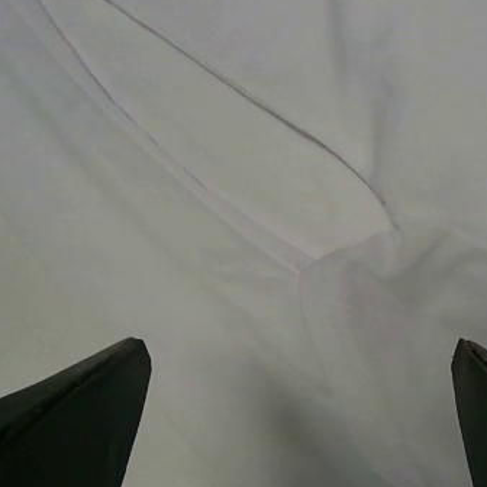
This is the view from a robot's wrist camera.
Check whether the end effector's approach axis comes within 0.04 m of the white cloth seen at 305,160.
[1] Yes
[2] No
-> 1
How much approach distance remains between the fingertips and the white cloth seen at 305,160?
[1] 0.072 m
[2] 0.102 m
-> 2
